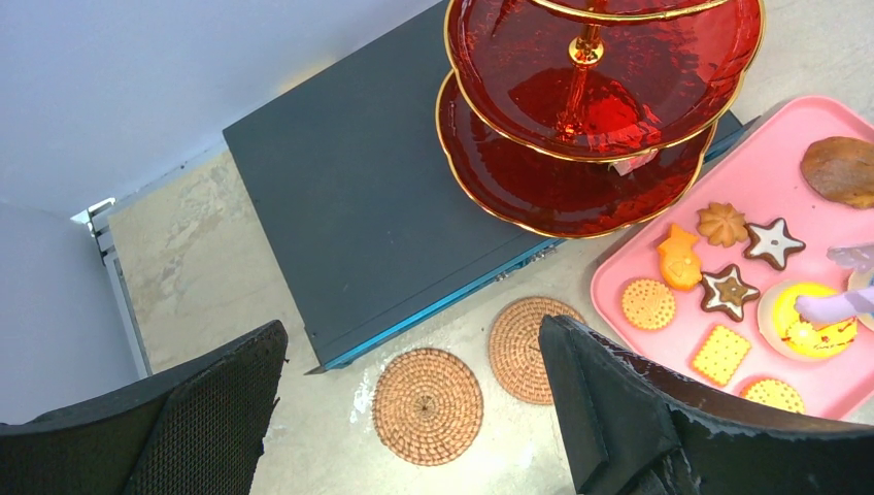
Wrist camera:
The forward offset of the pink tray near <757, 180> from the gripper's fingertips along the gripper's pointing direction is 25.2 cm.
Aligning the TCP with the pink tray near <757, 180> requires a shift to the right.
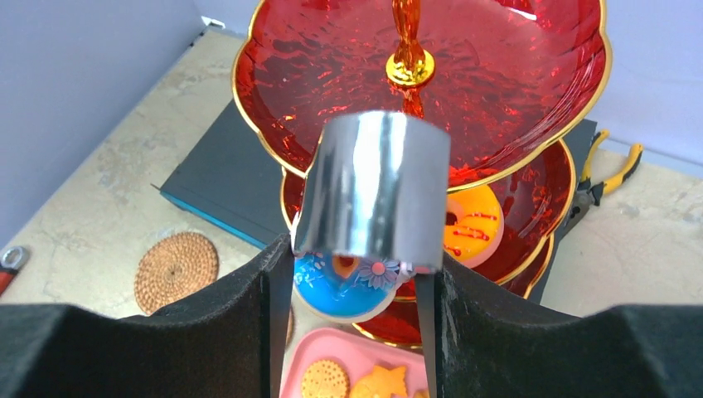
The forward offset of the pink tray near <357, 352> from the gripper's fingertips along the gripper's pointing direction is 3.0 cm.
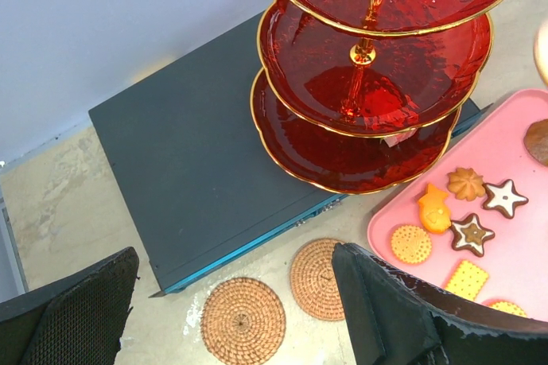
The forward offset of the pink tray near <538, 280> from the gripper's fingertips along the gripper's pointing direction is 10.7 cm.
